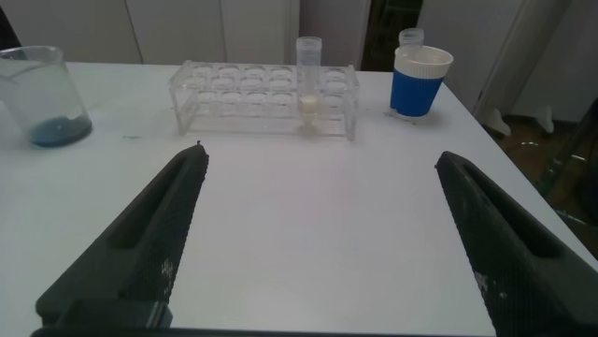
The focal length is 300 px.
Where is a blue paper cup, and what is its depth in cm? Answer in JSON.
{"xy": [418, 76], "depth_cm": 40.5}
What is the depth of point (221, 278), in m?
0.253
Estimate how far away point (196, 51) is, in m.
1.359
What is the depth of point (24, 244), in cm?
27.3
